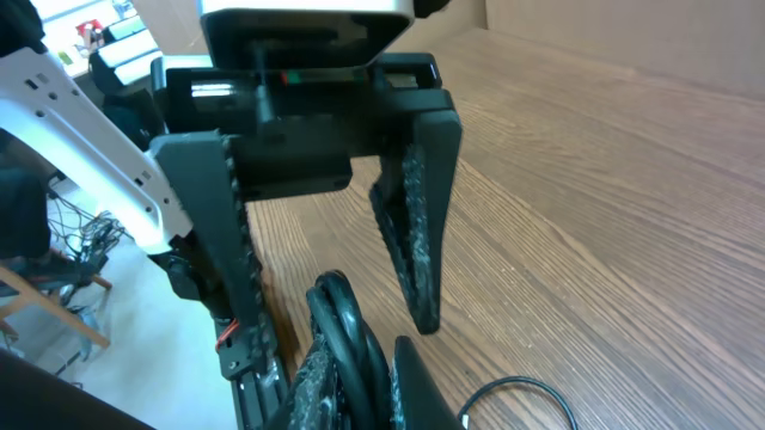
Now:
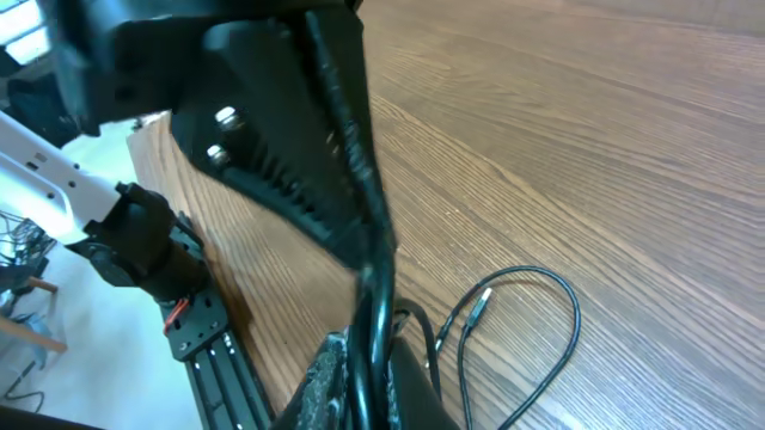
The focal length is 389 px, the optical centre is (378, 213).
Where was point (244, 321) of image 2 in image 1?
[291, 349]
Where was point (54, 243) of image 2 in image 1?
[116, 243]
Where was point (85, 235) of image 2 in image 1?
[169, 248]
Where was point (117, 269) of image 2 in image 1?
[189, 282]
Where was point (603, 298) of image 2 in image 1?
[666, 383]
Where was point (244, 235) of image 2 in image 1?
[299, 264]
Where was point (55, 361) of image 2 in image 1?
[98, 355]
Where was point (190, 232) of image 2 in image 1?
[252, 254]
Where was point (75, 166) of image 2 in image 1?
[170, 185]
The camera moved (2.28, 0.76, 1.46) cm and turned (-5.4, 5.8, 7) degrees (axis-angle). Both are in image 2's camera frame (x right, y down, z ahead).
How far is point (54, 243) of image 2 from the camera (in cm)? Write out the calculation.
Match in image 1: (116, 243)
Lens distortion: small
Without the rotation = (116, 243) rotated by (5.4, -5.8, -7) degrees = (61, 244)
Disparity in x = 61 − 54 = 7 px, too small to triangulate
Depth ≈ 190.6 cm
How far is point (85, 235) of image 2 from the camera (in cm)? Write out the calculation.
Match in image 1: (169, 248)
Lens distortion: small
Without the rotation = (169, 248) rotated by (5.4, -5.8, -7) degrees = (121, 241)
Disparity in x = 121 − 85 = 36 px
Pixels from centre = 121 − 378 = -257 px
Depth = (focal length × move right − pixels from centre × move ahead) / disparity = (389 × 2.28 − (-257) × 1.46) / 36 = (886.92 − (-375.22)) / 36 = 1262.14 / 36 = 35.1 cm
